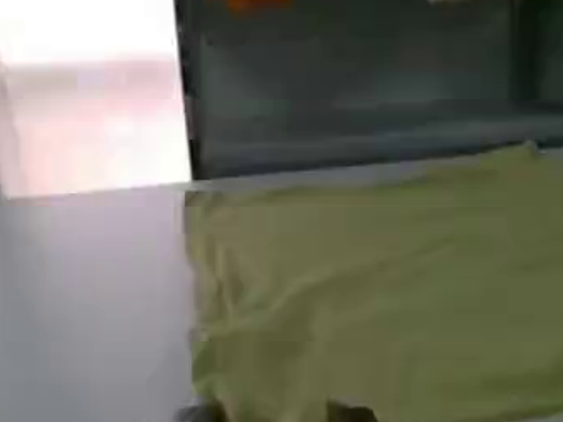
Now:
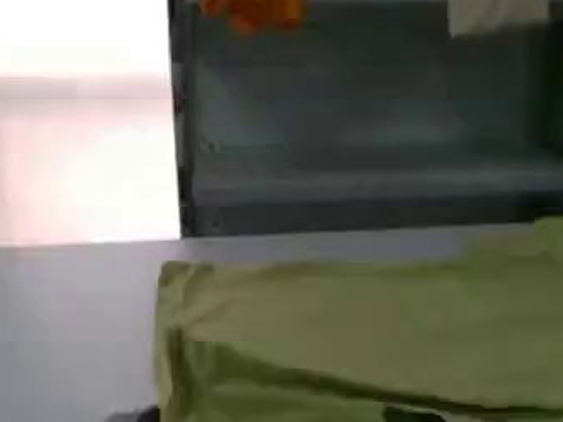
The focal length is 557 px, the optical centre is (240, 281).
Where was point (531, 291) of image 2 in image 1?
[474, 196]
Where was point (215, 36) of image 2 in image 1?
[215, 15]
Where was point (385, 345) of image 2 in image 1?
[356, 231]
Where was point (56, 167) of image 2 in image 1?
[72, 147]
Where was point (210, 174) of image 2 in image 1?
[218, 141]
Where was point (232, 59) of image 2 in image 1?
[232, 36]
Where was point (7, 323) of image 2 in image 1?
[72, 236]
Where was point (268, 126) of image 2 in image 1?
[267, 98]
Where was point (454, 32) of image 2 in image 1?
out of view
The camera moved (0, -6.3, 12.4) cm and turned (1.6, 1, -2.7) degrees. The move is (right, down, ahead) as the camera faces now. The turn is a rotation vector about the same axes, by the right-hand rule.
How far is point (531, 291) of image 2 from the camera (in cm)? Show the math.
Match in image 1: (474, 196)
Lens distortion: small
Without the rotation = (474, 196) rotated by (-1.6, -1, 2.7) degrees = (465, 223)
Parallax in y = 223 − 291 = -68 px
Pixels from centre = 223 − 281 = -58 px
Depth = (focal length × move down − pixels from centre × move ahead) / parallax = (557 × (-6.3) − (-58) × 12.4) / (-68) = (-3509.1 − (-719.2)) / (-68) = -2789.9 / (-68) = 41.0 cm
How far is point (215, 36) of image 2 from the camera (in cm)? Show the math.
Match in image 1: (215, 15)
Lens distortion: small
Without the rotation = (215, 15) rotated by (-1.6, -1, 2.7) degrees = (218, 33)
Parallax in x = 218 − 215 = 3 px, too small to triangulate
Depth ≈ 132.9 cm
